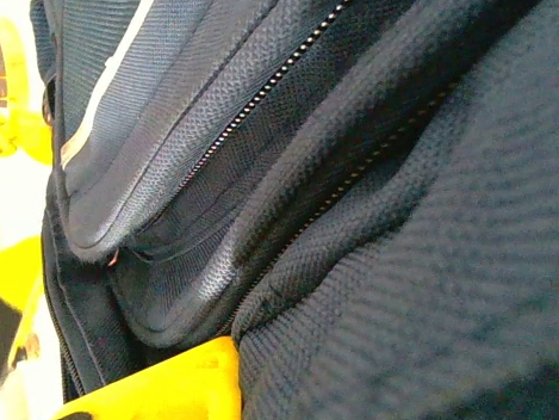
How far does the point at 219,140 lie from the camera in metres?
0.097

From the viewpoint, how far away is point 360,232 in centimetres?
7.5

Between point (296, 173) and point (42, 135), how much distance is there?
16.55 inches

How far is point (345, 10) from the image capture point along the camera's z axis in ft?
0.246

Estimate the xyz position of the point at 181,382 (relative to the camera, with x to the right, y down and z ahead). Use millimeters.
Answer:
(-15, 27, 73)

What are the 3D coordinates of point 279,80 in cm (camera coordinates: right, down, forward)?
(0.0, -2.4, 8.5)

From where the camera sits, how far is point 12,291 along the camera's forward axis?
21.8 centimetres

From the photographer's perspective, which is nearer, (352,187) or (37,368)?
(352,187)

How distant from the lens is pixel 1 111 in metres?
0.407

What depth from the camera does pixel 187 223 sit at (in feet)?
0.377

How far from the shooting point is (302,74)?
8.3 cm

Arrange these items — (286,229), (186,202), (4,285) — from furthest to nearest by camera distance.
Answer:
1. (4,285)
2. (186,202)
3. (286,229)

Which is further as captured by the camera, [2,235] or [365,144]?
[2,235]

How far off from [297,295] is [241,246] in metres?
0.016

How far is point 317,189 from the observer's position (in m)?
0.081

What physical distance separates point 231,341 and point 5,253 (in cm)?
18.6

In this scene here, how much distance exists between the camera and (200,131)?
3.70 inches

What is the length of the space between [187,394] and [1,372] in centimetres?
19.1

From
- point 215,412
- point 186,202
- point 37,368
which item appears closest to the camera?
point 215,412

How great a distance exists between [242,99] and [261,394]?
0.051 m

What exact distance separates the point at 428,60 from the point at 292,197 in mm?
31

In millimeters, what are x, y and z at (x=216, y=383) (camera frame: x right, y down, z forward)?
(-10, 27, 73)
